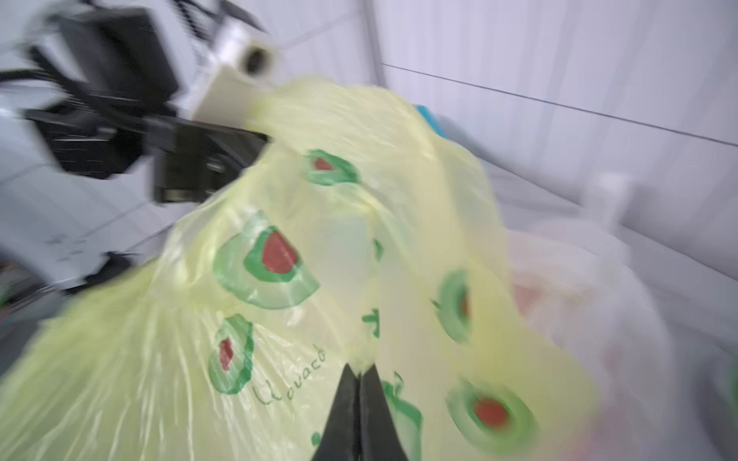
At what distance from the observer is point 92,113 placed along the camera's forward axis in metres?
0.207

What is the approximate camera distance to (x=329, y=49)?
2.342 ft

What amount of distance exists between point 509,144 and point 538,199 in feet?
0.405

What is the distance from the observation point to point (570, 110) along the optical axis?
1.270 feet

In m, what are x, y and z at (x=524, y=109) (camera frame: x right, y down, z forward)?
(0.290, -0.197, 0.451)

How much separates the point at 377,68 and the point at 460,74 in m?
0.327

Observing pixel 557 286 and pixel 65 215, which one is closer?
pixel 557 286

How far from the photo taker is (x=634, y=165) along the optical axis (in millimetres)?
350

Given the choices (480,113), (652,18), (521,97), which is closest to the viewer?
(652,18)

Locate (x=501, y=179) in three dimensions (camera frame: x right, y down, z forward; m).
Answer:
(0.288, -0.095, 0.517)

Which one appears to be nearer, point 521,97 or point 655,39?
point 655,39

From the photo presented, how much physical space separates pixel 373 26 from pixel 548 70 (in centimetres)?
50.6

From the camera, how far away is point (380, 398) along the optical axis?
71 mm

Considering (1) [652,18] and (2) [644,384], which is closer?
(2) [644,384]

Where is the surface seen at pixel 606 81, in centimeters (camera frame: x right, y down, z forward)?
(32.4, -18.1, 33.6)

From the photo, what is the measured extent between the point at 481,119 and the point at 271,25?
1.765 feet

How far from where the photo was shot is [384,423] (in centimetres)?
6.3

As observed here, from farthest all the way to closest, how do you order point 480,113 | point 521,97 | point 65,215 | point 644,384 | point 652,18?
point 65,215
point 480,113
point 521,97
point 652,18
point 644,384

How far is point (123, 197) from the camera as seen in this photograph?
0.663m

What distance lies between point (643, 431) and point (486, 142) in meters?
0.488

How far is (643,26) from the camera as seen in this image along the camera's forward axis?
286 millimetres

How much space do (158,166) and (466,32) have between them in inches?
21.40

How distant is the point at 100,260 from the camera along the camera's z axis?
0.435m
